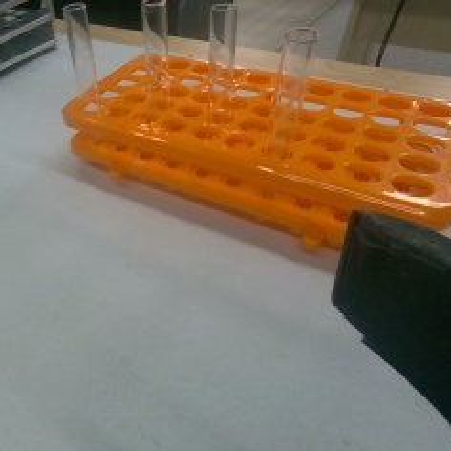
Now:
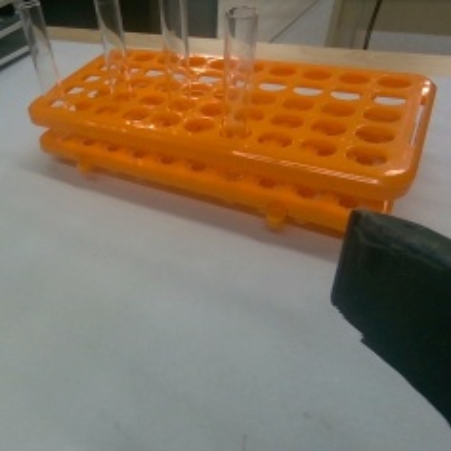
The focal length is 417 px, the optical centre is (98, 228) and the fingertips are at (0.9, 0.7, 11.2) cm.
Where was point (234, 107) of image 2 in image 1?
[276, 125]
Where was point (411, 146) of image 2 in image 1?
out of view
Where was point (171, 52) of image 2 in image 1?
[214, 62]
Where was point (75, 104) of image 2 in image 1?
[110, 108]
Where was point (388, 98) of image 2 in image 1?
[430, 126]
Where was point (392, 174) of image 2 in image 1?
[439, 207]
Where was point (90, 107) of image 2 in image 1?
[126, 114]
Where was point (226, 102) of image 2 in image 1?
[270, 119]
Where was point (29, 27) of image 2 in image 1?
[72, 28]
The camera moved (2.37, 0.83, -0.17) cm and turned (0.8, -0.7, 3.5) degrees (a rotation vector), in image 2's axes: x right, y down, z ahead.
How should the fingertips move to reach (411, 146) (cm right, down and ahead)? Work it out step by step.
In image 1: out of view, so can't triangulate
Depth by eye ~ 20.8 cm
Right of the camera ~ 15.8 cm
Down from the camera ~ -4.2 cm
From the fingertips = (right, down, depth) - fingertips = (15.8, -4.2, 20.8) - (0.9, 0.7, 11.2) = (14.9, -4.9, 9.6) cm
Between the fingers? no
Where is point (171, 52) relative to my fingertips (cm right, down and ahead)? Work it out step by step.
In image 1: (214, 62)
Lens distortion: small
Without the rotation = (214, 62) rotated by (-0.8, 0.7, -3.5) degrees = (209, 61)
Parallax in x = 209 - 171 = 38 px
Pixels from centre = 209 - 98 = 111 px
Depth = (focal length * move right - pixels from centre * move ahead) / parallax = (417 * 2.37 - 111 * (-0.17)) / 38 = (988.29 - (-18.87)) / 38 = 1007.16 / 38 = 26.5 cm
Right of the camera = (x - centre x) * depth / focal length = (171 - 98) * 26.5 / 417 = 4.6 cm
Down from the camera = (y - centre y) * depth / focal length = (52 - 228) * 26.5 / 417 = -11.2 cm
From the fingertips = (right, down, depth) - fingertips = (4.6, -11.2, 26.5) - (0.9, 0.7, 11.2) = (3.7, -11.9, 15.3) cm
Between the fingers? no
